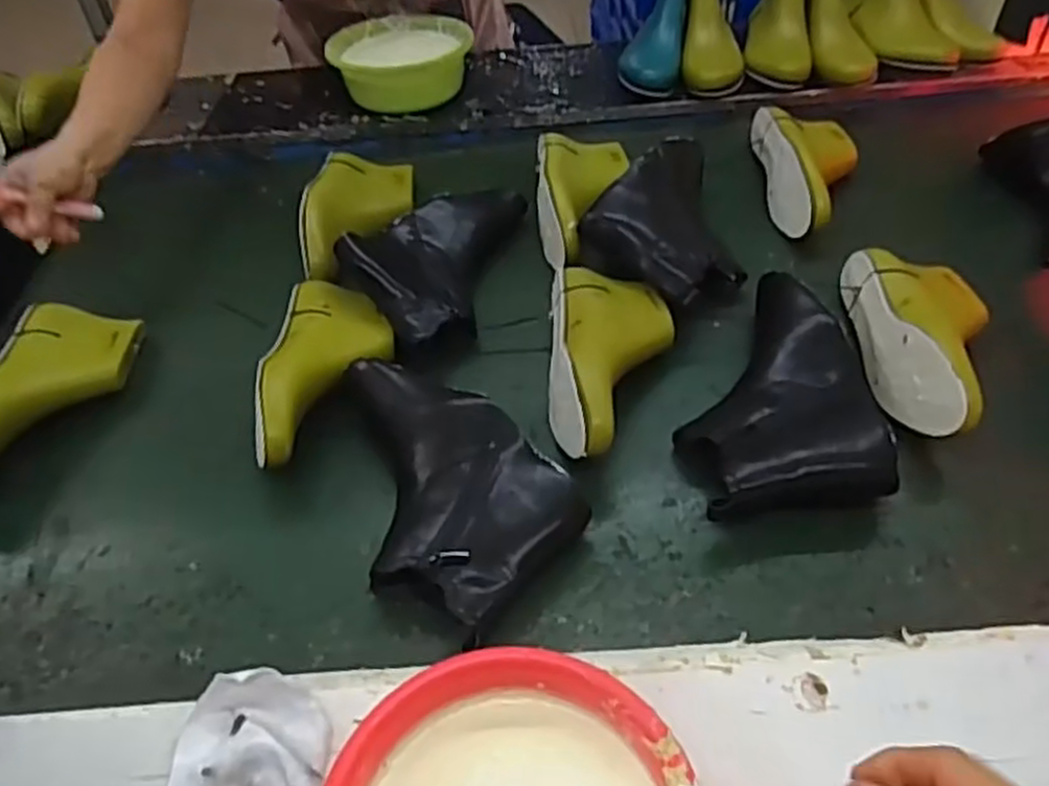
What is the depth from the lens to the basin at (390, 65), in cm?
110.6
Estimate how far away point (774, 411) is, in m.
0.656
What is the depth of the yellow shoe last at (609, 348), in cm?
71.1
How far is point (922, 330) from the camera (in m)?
0.670
